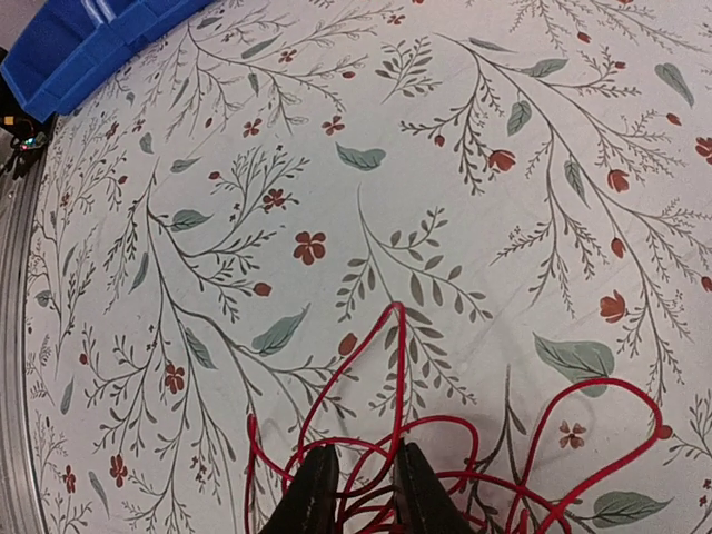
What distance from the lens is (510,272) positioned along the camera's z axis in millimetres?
137

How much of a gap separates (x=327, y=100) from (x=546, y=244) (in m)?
0.137

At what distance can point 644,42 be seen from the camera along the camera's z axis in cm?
14.7

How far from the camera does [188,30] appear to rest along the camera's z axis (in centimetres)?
30.0

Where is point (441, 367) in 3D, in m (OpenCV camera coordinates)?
(0.031, 0.038, 0.134)

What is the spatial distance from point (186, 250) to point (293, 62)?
137 mm

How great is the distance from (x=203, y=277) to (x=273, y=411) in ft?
0.257

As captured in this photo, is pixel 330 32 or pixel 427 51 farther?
pixel 330 32

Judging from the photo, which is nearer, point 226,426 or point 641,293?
point 641,293

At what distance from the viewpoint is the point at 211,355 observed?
0.167 m

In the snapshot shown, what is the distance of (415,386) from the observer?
13.5cm

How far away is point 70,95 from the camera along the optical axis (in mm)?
310

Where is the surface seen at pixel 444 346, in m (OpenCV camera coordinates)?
(0.032, 0.031, 0.136)

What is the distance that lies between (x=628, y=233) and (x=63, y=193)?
41.7cm

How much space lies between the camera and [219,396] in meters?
0.159

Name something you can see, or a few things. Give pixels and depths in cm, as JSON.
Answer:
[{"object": "blue bin", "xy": [67, 45], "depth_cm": 37.2}]

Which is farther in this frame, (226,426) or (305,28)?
(305,28)

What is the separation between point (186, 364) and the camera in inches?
6.69
